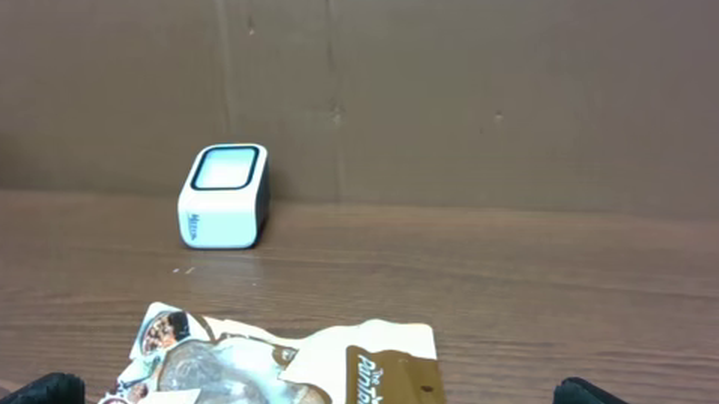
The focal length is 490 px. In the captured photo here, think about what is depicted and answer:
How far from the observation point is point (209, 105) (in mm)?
651

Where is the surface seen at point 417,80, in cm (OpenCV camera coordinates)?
(6.6, -14.1, 58.2)

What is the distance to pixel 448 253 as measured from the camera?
521 mm

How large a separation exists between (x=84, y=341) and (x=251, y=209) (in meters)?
0.209

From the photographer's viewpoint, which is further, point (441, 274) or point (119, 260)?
point (119, 260)

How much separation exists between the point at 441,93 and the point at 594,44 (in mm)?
162

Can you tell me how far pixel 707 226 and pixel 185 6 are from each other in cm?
65.6

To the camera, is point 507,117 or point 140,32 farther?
point 140,32

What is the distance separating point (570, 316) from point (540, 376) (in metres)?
0.085

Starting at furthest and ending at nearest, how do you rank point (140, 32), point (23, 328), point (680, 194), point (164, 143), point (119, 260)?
point (164, 143)
point (140, 32)
point (680, 194)
point (119, 260)
point (23, 328)

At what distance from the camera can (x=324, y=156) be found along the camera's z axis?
0.645 meters

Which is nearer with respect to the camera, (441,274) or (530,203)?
(441,274)

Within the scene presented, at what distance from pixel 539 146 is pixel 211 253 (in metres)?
0.394

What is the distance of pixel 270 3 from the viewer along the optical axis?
22.93 inches

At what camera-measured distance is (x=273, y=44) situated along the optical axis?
601 mm

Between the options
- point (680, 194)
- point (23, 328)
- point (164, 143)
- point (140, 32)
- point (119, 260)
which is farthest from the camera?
point (164, 143)

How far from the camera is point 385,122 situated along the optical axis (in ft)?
1.998

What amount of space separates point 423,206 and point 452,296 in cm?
20.3

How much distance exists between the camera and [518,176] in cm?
60.1

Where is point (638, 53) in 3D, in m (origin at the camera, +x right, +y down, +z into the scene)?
(0.284, -0.152, 0.527)

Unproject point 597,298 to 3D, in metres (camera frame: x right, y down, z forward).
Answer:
(0.207, 0.085, 0.440)

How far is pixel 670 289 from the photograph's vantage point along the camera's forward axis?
1.474 feet

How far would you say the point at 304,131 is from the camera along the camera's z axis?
2.087 feet
